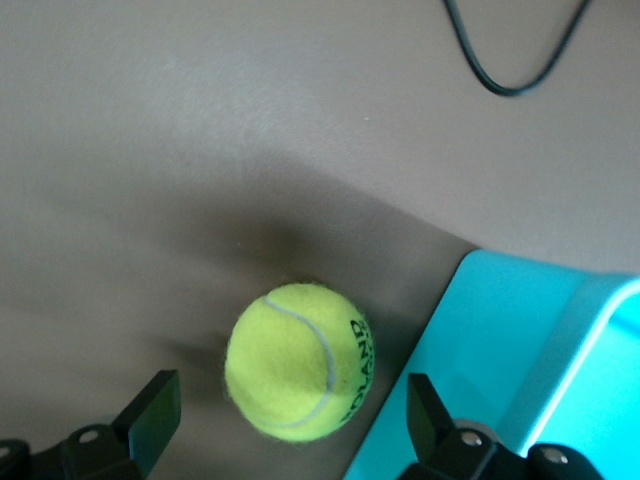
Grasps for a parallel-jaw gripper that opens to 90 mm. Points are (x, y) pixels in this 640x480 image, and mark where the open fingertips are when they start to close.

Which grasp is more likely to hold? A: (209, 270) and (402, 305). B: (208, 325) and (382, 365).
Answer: B

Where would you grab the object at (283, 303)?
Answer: [[198, 339], [388, 363]]

